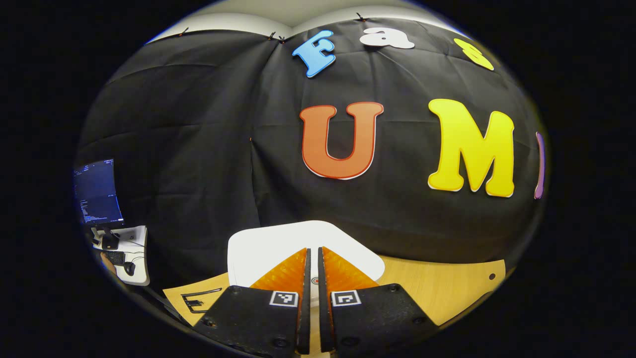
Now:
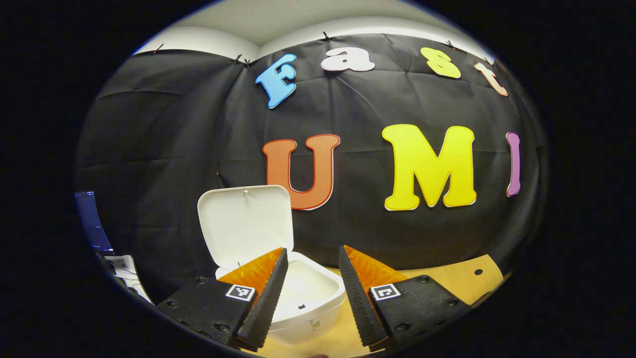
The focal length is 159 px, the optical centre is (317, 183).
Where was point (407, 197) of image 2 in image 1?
[451, 176]
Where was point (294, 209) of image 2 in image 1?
[329, 177]
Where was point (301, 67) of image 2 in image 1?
[339, 41]
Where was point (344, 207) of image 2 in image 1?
[384, 179]
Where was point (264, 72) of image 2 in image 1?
[300, 46]
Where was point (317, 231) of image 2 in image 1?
[352, 204]
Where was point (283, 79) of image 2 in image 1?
[321, 51]
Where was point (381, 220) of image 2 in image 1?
[422, 199]
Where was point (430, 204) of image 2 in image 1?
[473, 188]
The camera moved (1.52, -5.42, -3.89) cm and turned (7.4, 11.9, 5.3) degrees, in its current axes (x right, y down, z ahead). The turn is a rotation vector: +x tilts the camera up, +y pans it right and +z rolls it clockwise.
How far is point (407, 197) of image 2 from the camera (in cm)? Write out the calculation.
In image 1: (451, 176)
Lens distortion: too large to triangulate
Depth by eye ≈ 43.2 cm
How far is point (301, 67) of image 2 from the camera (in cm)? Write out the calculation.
In image 1: (339, 41)
Lens distortion: too large to triangulate
Depth by eye ≈ 56.1 cm
